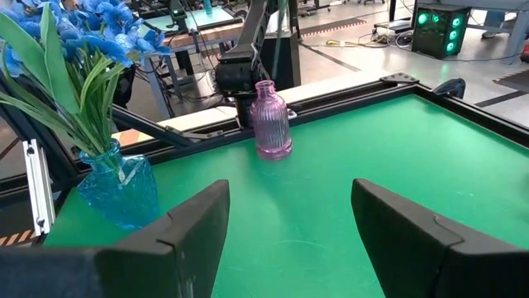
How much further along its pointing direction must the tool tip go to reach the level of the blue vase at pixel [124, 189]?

roughly 19.5 centimeters

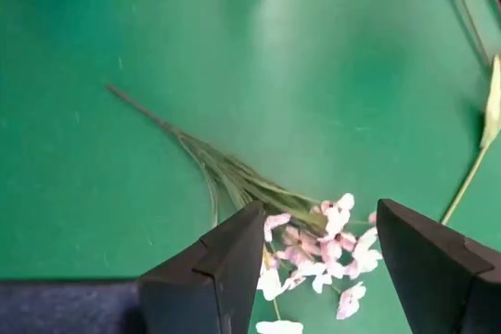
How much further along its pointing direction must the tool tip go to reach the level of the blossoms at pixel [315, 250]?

roughly 11.4 centimeters

